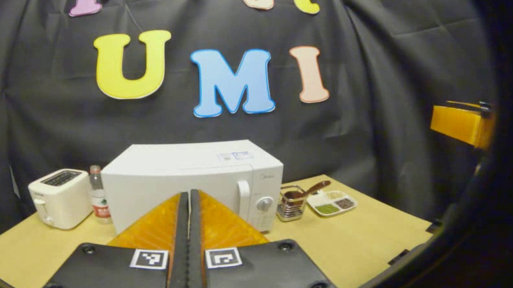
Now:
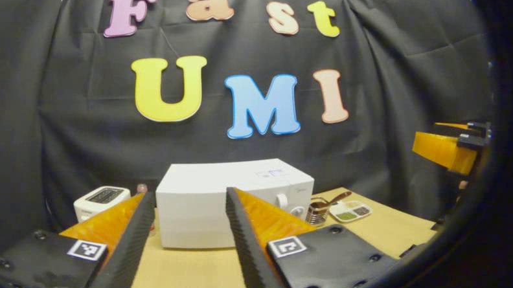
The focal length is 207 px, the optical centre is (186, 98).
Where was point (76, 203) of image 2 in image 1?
[31, 186]
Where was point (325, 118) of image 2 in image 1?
[303, 97]
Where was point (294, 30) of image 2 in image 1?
[269, 5]
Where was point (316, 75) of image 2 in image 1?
[293, 51]
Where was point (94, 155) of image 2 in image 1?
[57, 137]
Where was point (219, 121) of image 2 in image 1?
[184, 98]
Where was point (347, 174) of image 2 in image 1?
[329, 159]
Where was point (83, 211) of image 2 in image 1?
[36, 194]
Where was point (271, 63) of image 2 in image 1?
[243, 38]
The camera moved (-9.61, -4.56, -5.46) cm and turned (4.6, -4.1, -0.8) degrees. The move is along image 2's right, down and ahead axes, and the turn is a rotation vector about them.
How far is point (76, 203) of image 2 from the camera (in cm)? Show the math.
Match in image 1: (31, 186)
Lens distortion: too large to triangulate
Estimated depth ≈ 50.2 cm
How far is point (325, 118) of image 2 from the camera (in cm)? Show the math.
Match in image 1: (303, 97)
Lens distortion: too large to triangulate
Estimated depth ≈ 88.4 cm
